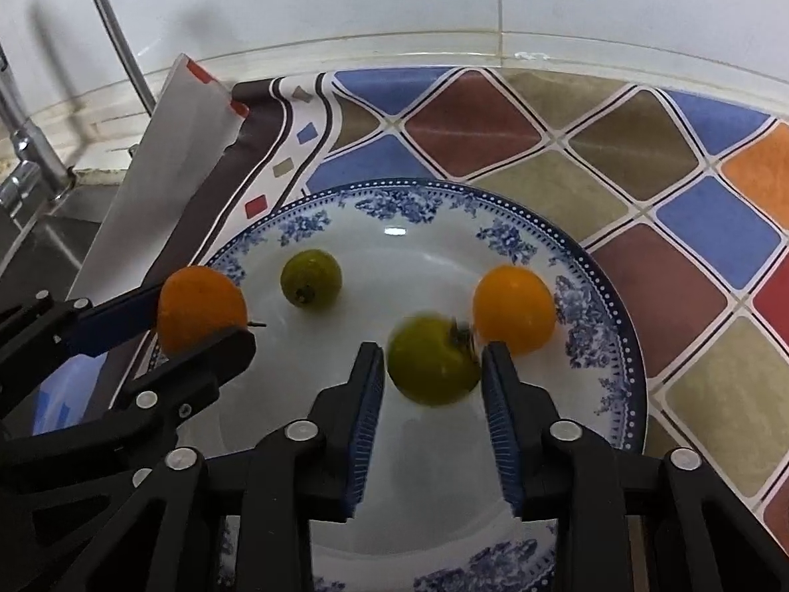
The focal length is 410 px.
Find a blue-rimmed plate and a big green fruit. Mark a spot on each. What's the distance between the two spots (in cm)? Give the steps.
Blue-rimmed plate: at (432, 564), depth: about 10.9 cm
Big green fruit: at (432, 363), depth: about 11.1 cm
Difference across the image: about 7.7 cm
Depth difference = 11.1 - 10.9 = 0.2 cm
Distance = sqrt(difference across the image^2 + depth difference^2) = sqrt(7.7^2 + 0.2^2) = 7.7 cm
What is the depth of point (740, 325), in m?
0.157
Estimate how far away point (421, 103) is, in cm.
25.6
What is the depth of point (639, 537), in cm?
10.8
